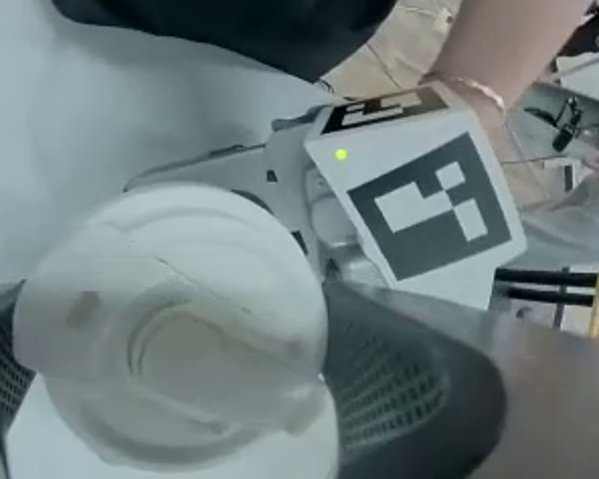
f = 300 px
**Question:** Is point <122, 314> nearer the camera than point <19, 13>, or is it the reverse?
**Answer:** point <122, 314>

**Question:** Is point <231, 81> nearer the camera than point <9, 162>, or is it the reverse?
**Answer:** point <9, 162>

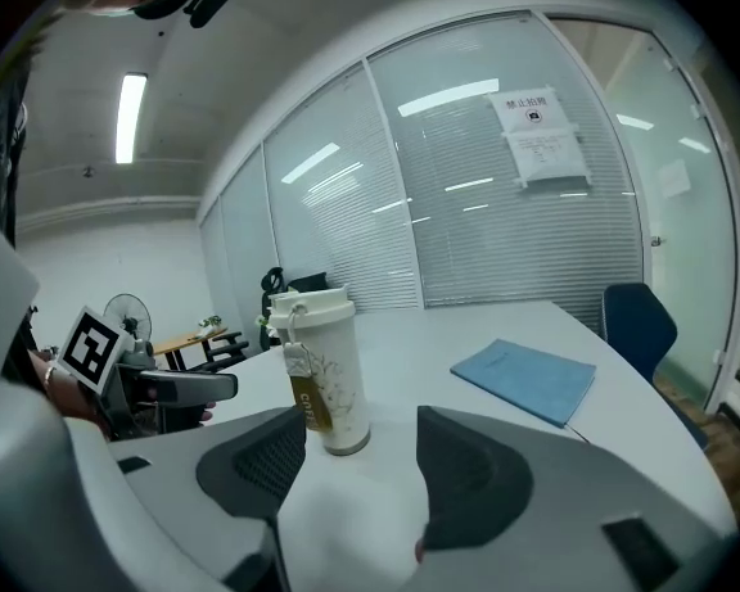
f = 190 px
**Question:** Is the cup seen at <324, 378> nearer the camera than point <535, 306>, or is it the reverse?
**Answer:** the cup seen at <324, 378>

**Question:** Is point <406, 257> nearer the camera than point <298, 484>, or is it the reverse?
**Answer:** point <298, 484>

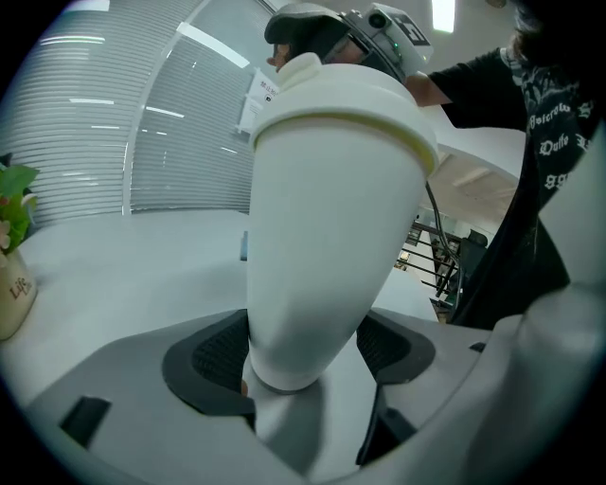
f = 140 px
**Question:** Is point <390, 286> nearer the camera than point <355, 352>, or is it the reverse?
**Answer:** point <355, 352>

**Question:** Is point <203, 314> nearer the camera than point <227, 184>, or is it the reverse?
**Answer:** point <203, 314>

